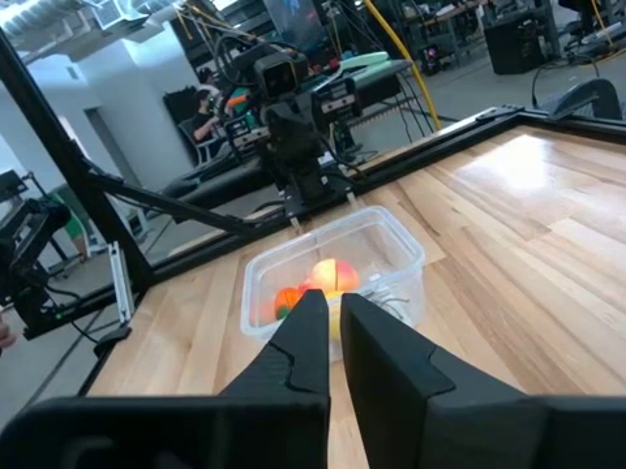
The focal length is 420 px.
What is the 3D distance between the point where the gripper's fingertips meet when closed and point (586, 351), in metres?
0.264

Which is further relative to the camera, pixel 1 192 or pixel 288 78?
pixel 1 192

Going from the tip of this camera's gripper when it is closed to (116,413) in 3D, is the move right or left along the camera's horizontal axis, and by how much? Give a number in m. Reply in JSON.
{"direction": "left", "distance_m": 0.019}

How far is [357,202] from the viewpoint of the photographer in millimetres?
731

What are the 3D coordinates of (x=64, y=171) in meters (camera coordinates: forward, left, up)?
(0.688, 0.423, 0.108)

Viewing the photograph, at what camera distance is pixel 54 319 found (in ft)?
2.646

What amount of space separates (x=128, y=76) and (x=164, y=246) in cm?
487.0

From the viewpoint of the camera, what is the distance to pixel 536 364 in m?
0.300

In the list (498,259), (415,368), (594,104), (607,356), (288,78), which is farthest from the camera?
(594,104)

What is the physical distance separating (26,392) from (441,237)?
10.056 ft

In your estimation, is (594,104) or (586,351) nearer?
(586,351)

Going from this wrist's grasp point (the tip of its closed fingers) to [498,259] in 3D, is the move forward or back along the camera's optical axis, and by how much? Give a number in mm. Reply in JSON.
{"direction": "forward", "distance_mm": 314}

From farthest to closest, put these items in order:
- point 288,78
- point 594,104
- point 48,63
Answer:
point 48,63
point 594,104
point 288,78

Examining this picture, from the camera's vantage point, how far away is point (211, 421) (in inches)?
1.37

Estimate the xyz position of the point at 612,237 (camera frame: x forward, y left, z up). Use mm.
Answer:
(387, -262, -3)

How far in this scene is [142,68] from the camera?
503.5 centimetres

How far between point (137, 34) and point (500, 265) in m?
5.606

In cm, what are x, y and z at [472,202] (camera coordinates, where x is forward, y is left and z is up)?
(55.5, -20.3, 4.1)

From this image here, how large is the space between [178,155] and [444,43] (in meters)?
3.647

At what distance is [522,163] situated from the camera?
60.2 cm

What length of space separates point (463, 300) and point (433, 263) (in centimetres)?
7.8

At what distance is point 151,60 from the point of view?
5.053 metres

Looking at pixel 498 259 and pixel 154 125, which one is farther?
pixel 154 125

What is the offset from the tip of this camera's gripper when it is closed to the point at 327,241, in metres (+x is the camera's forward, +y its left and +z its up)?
(0.395, -0.014, 0.010)

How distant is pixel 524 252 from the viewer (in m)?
0.419

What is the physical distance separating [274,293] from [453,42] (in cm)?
567.5

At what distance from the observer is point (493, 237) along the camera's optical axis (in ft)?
1.522
